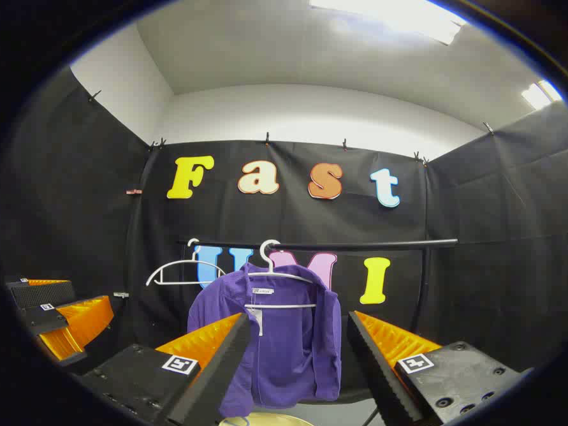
(1) How far back from the lens is the spot at pixel column 308, row 240 (meters)?
Solution: 1.01
(2) Depth of the spot at pixel column 254, row 186 from the viewer (meters)?
Solution: 1.10
(3) So how far away from us is the spot at pixel column 364, row 121 in this picture (meters)?
Solution: 1.68
